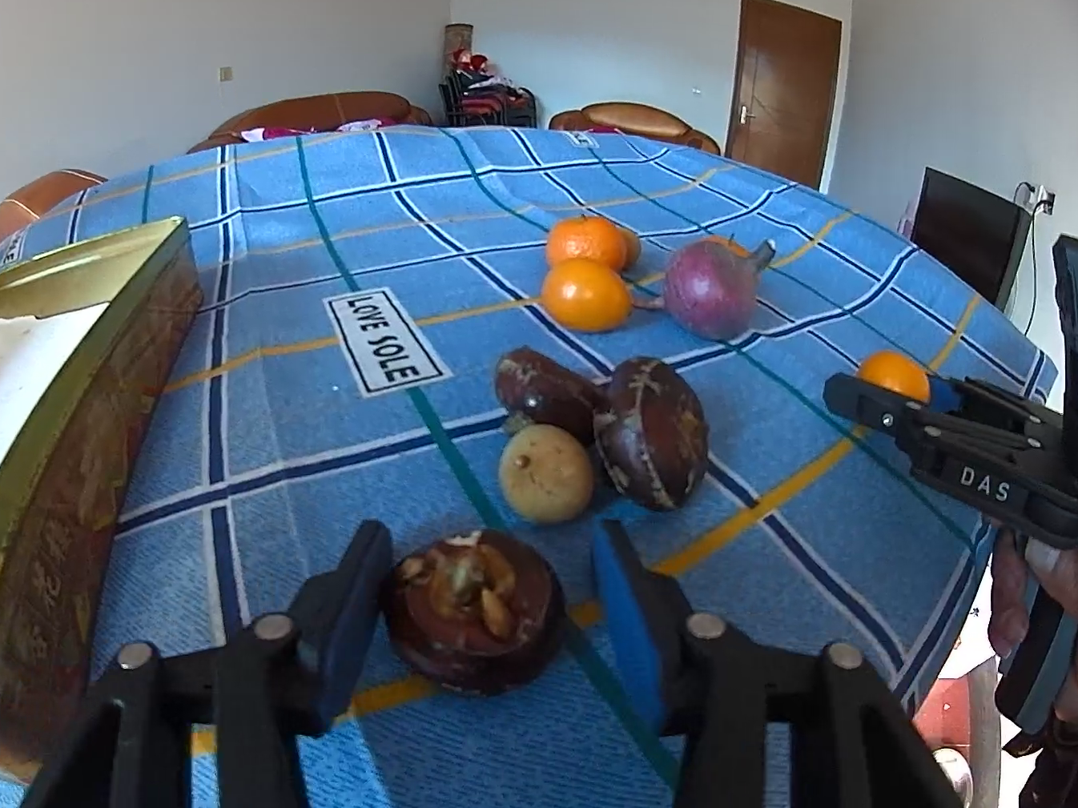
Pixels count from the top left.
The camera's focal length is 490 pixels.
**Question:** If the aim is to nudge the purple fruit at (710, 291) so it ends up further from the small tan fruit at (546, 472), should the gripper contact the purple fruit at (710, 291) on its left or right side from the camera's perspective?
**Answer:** left

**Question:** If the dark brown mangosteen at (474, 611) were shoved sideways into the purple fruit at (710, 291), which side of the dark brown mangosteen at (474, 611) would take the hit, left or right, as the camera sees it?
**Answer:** right

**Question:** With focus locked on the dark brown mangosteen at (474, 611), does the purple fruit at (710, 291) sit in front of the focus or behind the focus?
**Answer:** behind the focus

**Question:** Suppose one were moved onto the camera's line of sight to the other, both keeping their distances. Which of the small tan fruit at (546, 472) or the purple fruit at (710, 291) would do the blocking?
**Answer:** the small tan fruit

